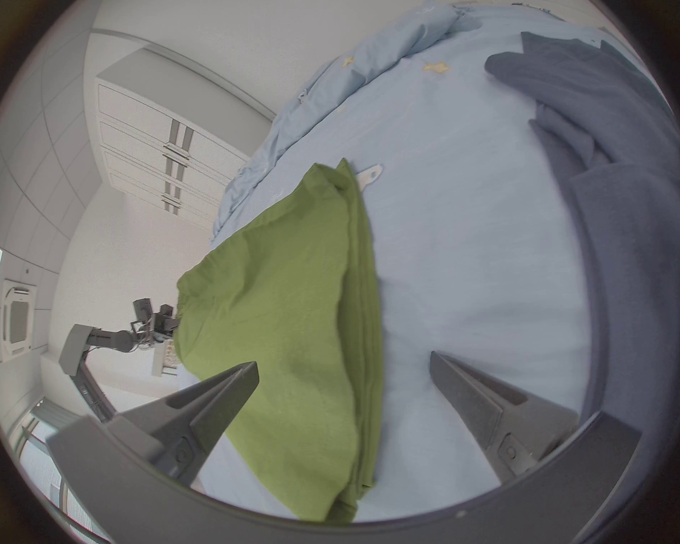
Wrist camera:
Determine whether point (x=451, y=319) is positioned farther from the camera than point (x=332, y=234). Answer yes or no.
No.
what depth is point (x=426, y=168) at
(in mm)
Approx. 114mm.
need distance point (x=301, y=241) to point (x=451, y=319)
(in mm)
Approx. 136mm.
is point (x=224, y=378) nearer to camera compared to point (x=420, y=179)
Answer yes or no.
Yes.
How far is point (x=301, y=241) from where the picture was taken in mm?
Approx. 169mm.
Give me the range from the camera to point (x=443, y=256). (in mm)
Approx. 89mm.
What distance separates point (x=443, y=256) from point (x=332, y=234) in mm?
Approx. 85mm.
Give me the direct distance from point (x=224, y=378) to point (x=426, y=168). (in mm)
Approx. 171mm.
